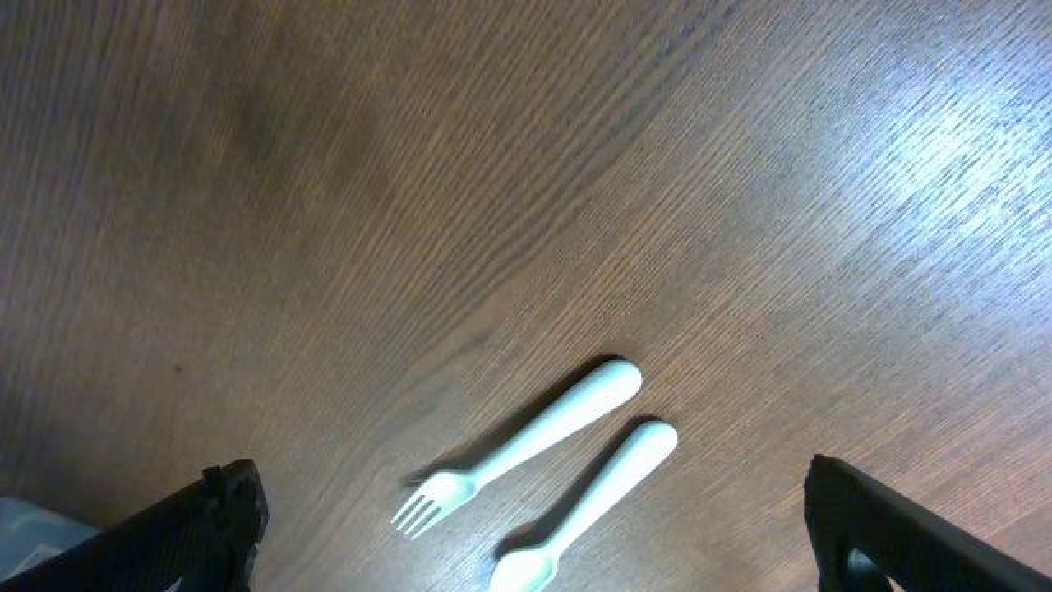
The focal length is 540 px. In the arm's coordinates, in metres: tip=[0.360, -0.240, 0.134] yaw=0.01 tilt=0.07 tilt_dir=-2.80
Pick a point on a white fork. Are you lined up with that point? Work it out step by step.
White fork: at (523, 443)
Where the gripper would land: (544, 230)
Offset right in the image ≈ -0.008 m
Offset up in the image ≈ -0.108 m
Image right, in the arm's axes = (cos(yaw), sin(yaw)) = (cos(0.01), sin(0.01)) = (1.000, 0.010)
Image up, in the arm's axes = (-sin(yaw), cos(yaw)) = (-0.010, 1.000)
Move = offset right × image right + offset up × image up = -0.008 × (1.000, 0.010) + (-0.108) × (-0.010, 1.000) = (-0.007, -0.108) m
Target = tip + move = (0.360, -0.240) + (-0.007, -0.108) = (0.353, -0.348) m
Distance to move = √((-0.007)² + (-0.108)²) = 0.108 m
Lined up (within 0.02 m)? 0.108 ≥ 0.02, so no
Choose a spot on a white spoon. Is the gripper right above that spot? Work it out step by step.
White spoon: at (589, 507)
Where the gripper would land: (544, 230)
Offset right in the image ≈ 0.026 m
Offset up in the image ≈ -0.151 m
Image right, in the arm's axes = (cos(yaw), sin(yaw)) = (cos(0.01), sin(0.01)) = (1.000, 0.010)
Image up, in the arm's axes = (-sin(yaw), cos(yaw)) = (-0.010, 1.000)
Move = offset right × image right + offset up × image up = 0.026 × (1.000, 0.010) + (-0.151) × (-0.010, 1.000) = (0.028, -0.151) m
Target = tip + move = (0.360, -0.240) + (0.028, -0.151) = (0.388, -0.391) m
Distance to move = √(0.028² + (-0.151)²) = 0.154 m
Lined up (within 0.02 m)? 0.154 ≥ 0.02, so no
